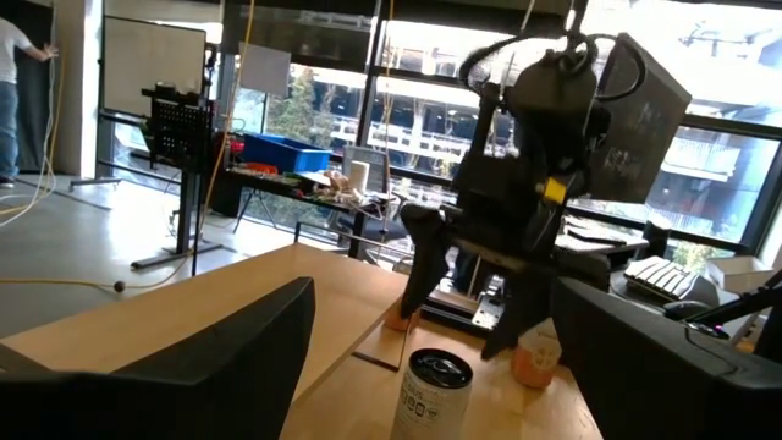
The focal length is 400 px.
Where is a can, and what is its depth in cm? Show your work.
Pixel: (433, 402)
Edge pixels: (401, 391), (467, 405)
Apparent size = √((467 - 401)² + (405 - 391)²) = 67 px
Real size ≈ 5.2 cm
Distance from the camera = focal length · real size / apparent size = 400 · 5.2 / 67 = 31.0 cm
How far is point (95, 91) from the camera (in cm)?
395.7
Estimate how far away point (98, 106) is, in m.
3.942
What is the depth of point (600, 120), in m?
0.351
